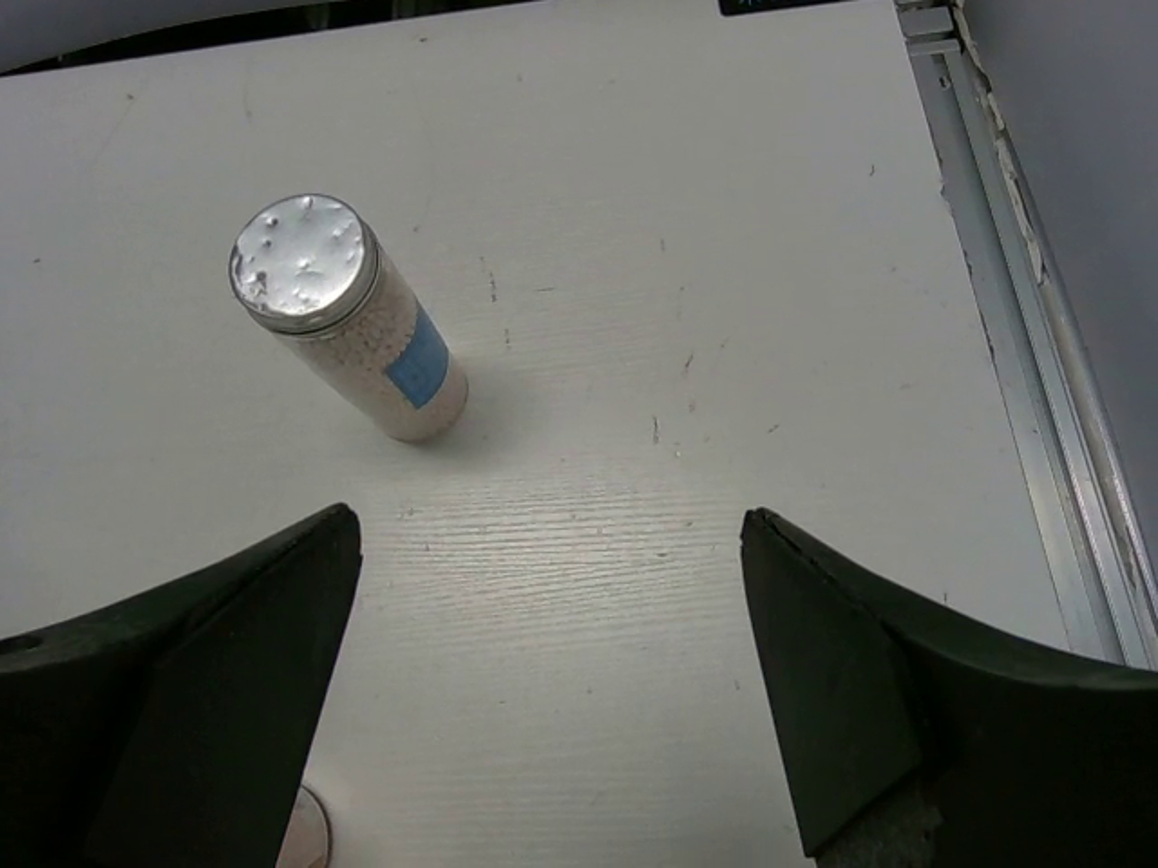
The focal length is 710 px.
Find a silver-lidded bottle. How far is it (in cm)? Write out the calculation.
Location: (315, 279)
Edges: (309, 364), (399, 274)
Span in pixels = √((399 - 309)² + (364 - 274)²) = 127 px
Actual span ≈ 5.3 cm
Depth = focal length · actual span / span in pixels = 710 · 5.3 / 127 = 29.6 cm
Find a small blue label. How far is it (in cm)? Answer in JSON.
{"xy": [417, 371], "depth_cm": 34.0}
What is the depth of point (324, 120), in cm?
48.4
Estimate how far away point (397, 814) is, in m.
0.347
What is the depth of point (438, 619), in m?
0.374
